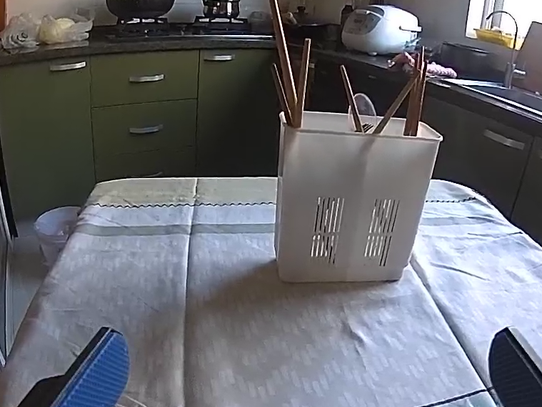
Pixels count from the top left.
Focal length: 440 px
Q1. Which vertical rule-of-thirds line is the utensil holder located at (353, 192) farther from: right or left?
A1. left

Q2. Which half of a mirrored copy of this photo contains the utensil holder located at (353, 192), right or left?
A2. left

